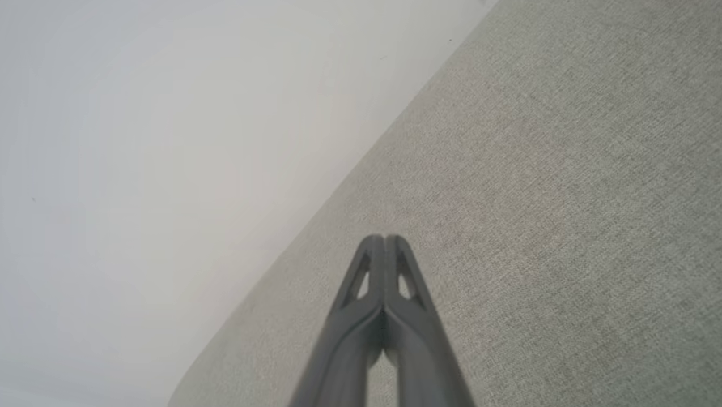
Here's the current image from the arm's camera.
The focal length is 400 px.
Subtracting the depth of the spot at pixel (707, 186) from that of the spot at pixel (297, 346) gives 20.9 cm.
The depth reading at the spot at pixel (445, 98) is 34.1 cm.
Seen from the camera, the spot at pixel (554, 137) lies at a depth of 21.3 cm.
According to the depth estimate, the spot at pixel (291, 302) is 41.1 cm from the camera.
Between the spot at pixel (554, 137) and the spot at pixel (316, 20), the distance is 39.9 cm.
